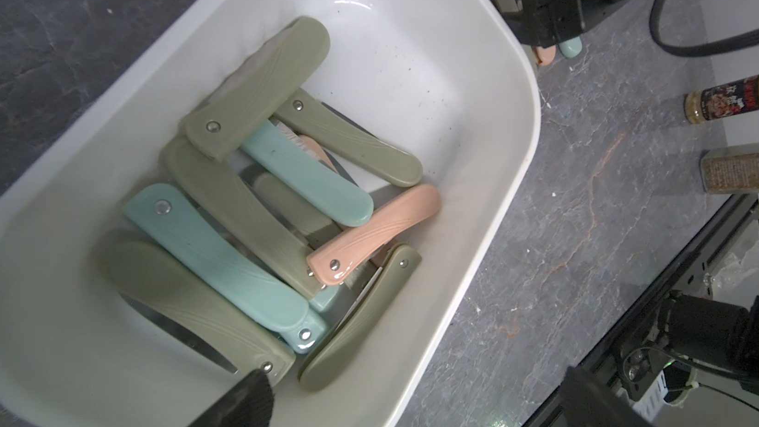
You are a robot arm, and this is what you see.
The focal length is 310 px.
Determine, in the wrist camera frame, whether the TCP must shift up or down to point straight at the white storage box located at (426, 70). up
I want to know how far the white storage box is from the camera. Report lengths in centimetres. Digits only. 22.9
How far is the white storage box laterally from where the fingertips are? Report lengths in centimetres. Digits only. Use signs: + is right. +0.9
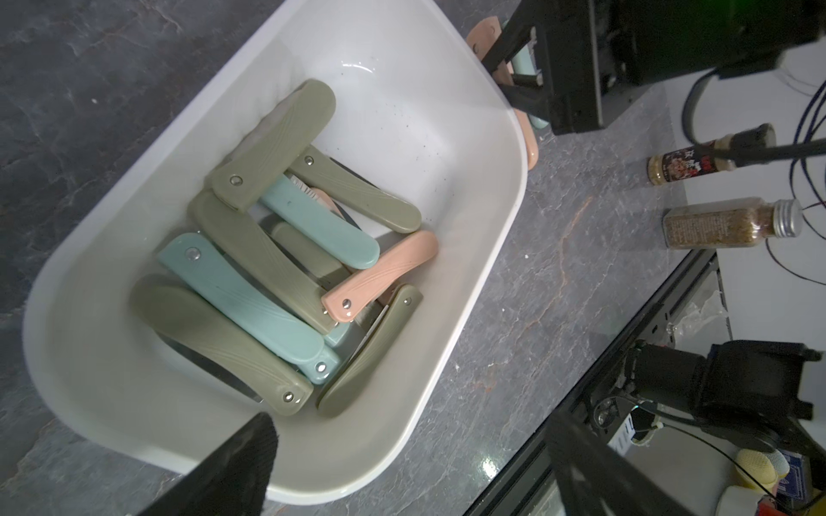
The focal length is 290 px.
Determine, in the wrist camera frame, whether the TCP must shift up or down to point straight at the white storage box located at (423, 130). up
I want to know how far the white storage box is from the camera. Report lengths in centimetres. Digits only. 22.9
How far is the white storage box laterally from where the fingertips are? Report lengths in centimetres. Digits only. Positive means right. +1.1
